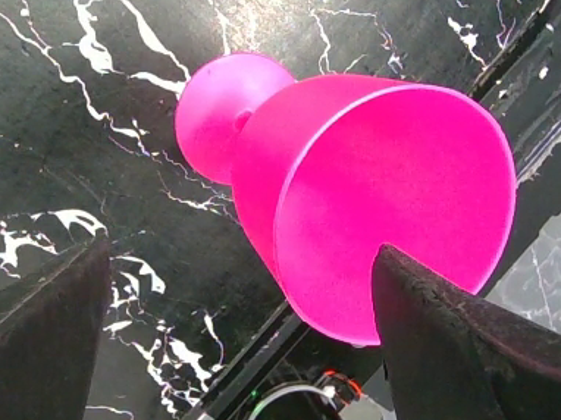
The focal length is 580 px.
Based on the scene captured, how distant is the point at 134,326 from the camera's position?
13.29 inches

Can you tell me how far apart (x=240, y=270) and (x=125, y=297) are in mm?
69

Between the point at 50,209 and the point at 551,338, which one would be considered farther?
the point at 50,209

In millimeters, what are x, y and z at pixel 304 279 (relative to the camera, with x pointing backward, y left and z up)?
(-207, -8, -25)

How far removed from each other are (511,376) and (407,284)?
46 millimetres

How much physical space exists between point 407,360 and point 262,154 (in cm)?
8.3

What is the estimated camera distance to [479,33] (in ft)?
1.17

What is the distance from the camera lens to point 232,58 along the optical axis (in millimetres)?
305

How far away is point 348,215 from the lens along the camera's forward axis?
25.4 centimetres

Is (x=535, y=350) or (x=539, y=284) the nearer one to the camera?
(x=535, y=350)

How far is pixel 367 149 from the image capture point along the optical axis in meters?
0.25

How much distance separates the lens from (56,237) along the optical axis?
303 mm

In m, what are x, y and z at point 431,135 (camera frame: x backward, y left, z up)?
(-0.206, -0.053, 0.026)

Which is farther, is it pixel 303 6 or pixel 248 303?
pixel 248 303

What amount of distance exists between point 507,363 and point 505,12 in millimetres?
335

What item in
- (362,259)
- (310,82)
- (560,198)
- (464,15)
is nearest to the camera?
(310,82)

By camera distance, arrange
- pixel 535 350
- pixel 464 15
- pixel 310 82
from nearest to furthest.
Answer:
pixel 535 350 < pixel 310 82 < pixel 464 15

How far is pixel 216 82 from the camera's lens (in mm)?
305

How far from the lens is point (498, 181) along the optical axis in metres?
0.19

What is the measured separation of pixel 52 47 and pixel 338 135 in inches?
5.74

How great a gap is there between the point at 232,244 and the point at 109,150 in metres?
0.09

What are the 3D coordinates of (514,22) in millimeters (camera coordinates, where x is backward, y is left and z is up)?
(-365, -147, 118)

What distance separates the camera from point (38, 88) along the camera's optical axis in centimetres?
27.5
